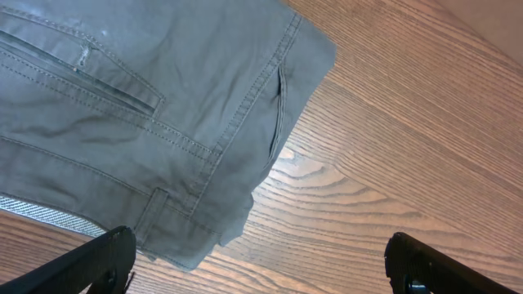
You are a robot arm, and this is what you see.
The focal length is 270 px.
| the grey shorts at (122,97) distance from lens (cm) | 20.8 |
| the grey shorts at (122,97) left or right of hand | left |
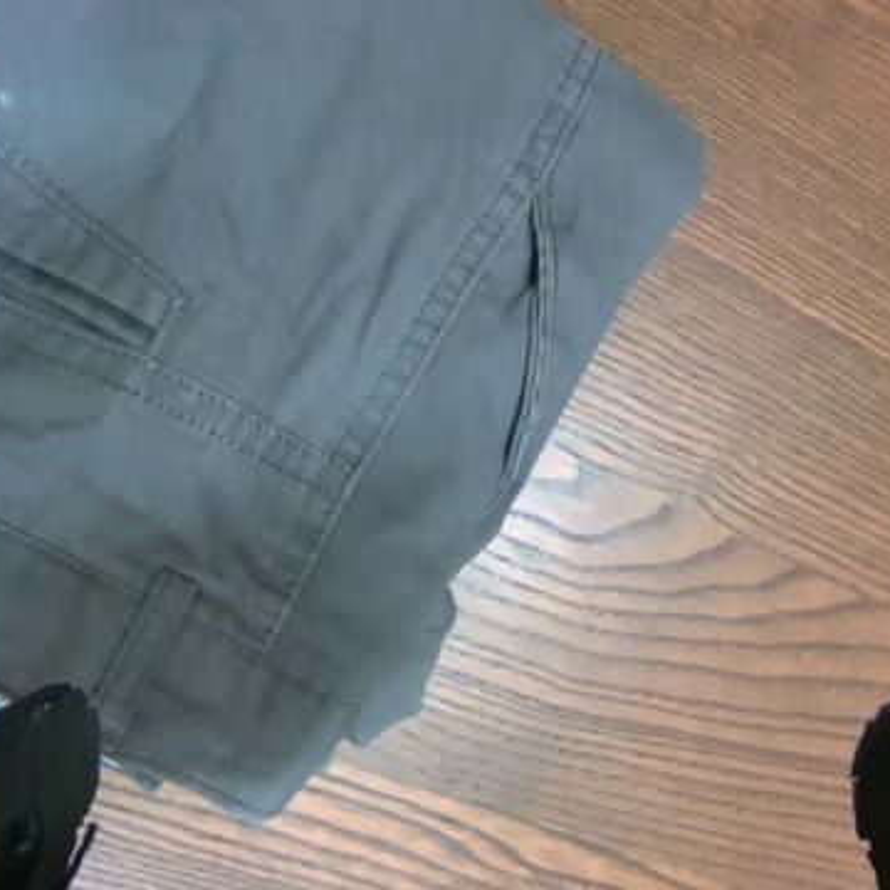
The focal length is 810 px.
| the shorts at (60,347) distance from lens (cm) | 20.8 |
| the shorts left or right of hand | left |
